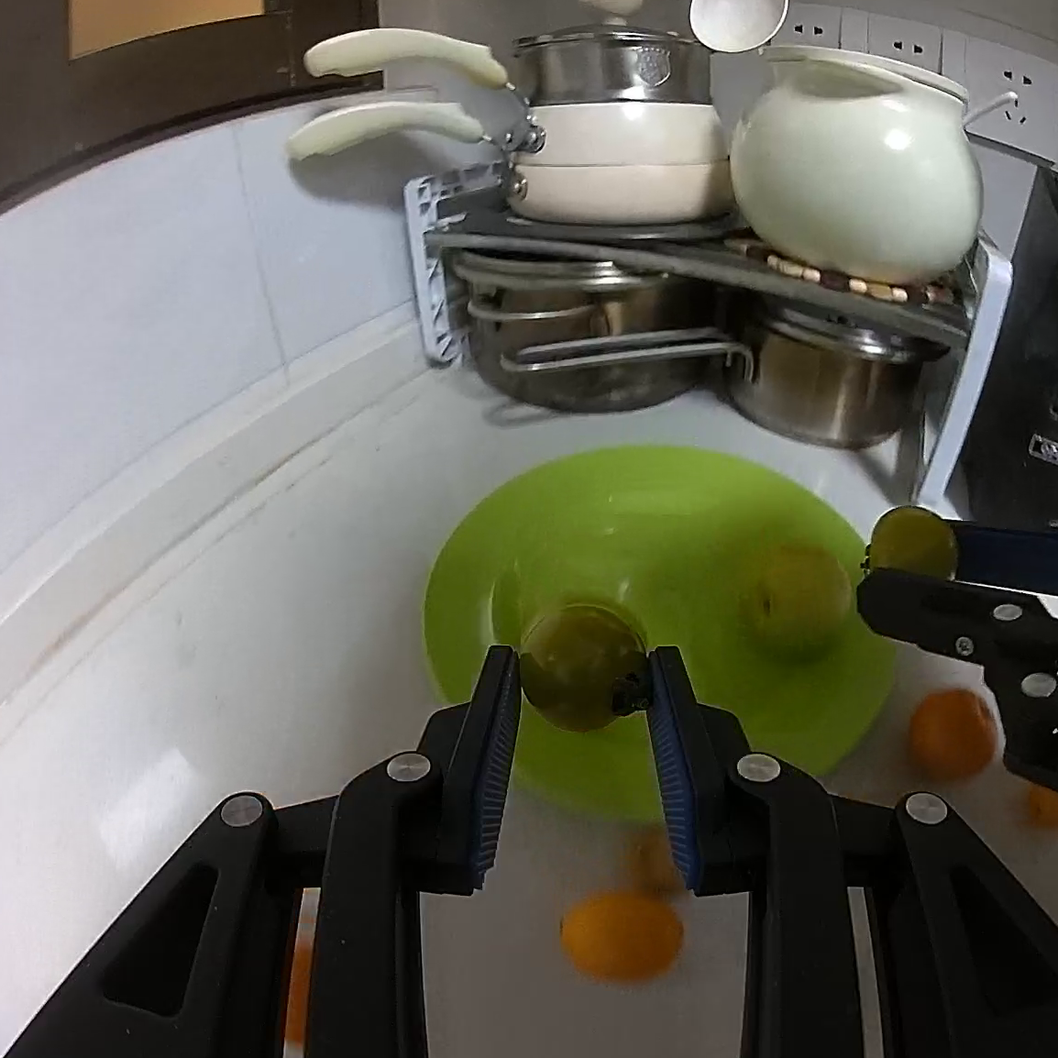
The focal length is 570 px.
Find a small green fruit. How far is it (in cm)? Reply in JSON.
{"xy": [580, 677], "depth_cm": 11.1}
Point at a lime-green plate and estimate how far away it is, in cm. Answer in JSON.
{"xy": [681, 502], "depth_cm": 31.5}
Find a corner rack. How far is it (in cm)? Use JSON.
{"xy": [718, 250], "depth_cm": 30.7}
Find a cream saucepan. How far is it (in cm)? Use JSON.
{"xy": [626, 163], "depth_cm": 30.0}
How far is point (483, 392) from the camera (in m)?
0.43
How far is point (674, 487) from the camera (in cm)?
32.0
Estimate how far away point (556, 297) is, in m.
0.34
